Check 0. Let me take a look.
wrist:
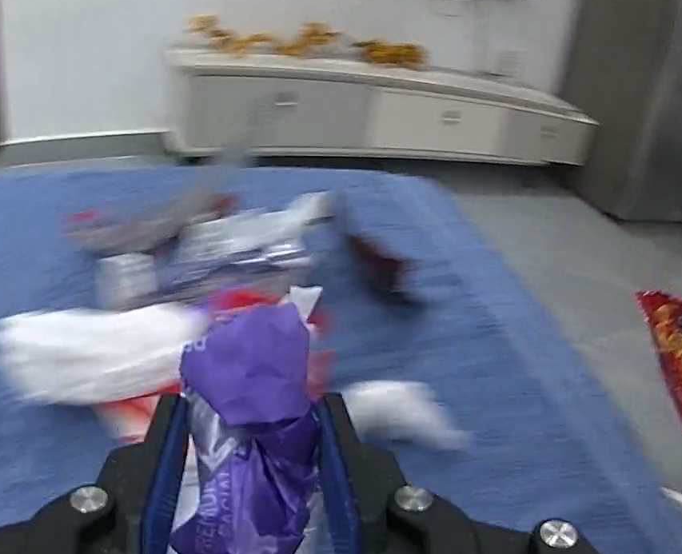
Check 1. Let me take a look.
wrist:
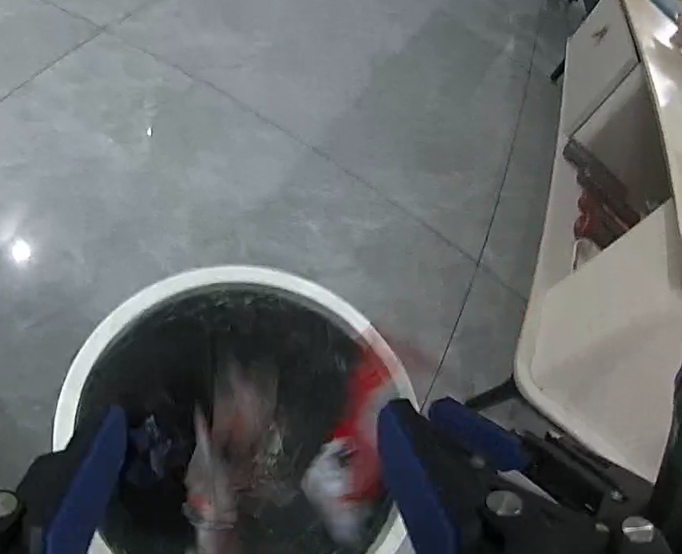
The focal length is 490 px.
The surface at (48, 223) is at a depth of 0.57 m.
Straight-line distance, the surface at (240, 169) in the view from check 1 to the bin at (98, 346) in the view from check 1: 0.50 m.
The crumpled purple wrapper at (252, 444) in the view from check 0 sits 0.10 m from the camera.
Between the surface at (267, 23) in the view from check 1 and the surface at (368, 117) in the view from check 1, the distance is 0.31 m.
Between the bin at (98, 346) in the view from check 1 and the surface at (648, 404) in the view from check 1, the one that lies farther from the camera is the surface at (648, 404) in the view from check 1.
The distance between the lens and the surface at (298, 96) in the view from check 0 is 1.47 m.
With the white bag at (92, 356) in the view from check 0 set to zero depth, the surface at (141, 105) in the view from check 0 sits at 1.31 m.
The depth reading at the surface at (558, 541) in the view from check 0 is 0.07 m.
